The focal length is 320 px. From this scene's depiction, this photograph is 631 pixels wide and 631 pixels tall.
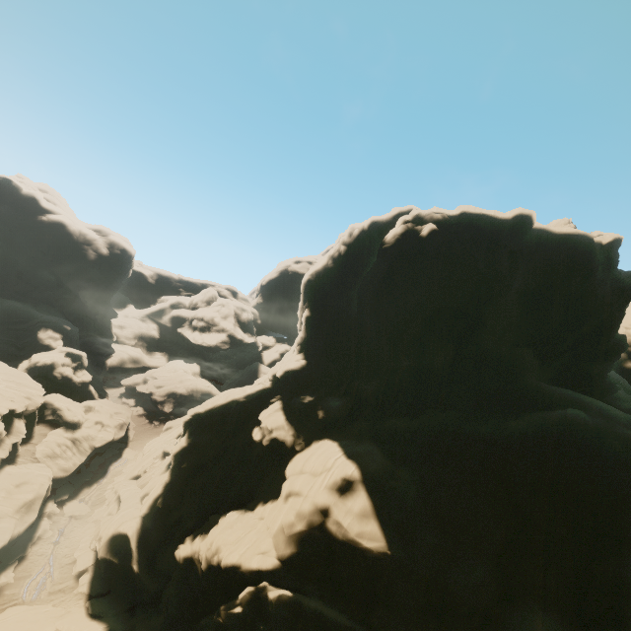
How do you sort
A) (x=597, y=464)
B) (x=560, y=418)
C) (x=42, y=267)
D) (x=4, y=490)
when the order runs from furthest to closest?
1. (x=42, y=267)
2. (x=4, y=490)
3. (x=560, y=418)
4. (x=597, y=464)

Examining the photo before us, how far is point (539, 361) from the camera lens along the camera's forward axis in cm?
3162

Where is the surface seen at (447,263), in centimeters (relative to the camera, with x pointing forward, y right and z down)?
(2956, 1233, -485)

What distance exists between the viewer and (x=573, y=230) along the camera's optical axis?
32.2m

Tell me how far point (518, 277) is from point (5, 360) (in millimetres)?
73302

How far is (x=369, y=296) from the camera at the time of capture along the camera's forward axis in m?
31.8

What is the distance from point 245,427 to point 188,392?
39.8m

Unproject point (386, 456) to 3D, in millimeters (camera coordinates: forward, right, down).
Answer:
(26875, 6089, 12052)

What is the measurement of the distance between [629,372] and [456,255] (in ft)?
251

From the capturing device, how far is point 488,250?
3078 cm

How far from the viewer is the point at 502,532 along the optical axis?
893 inches

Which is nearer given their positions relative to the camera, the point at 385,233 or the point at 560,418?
the point at 560,418

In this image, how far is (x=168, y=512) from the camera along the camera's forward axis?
99.0 feet

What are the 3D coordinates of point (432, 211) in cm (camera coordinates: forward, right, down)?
(3156, 1169, -1041)

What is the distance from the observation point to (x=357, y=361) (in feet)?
116

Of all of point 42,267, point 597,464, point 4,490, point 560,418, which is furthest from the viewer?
point 42,267

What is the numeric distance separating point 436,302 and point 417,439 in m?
12.8

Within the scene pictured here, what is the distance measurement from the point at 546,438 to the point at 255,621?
24845 mm

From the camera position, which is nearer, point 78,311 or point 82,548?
point 82,548

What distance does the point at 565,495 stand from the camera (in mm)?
23125

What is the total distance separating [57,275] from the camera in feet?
218

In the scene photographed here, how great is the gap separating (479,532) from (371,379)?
15875 mm
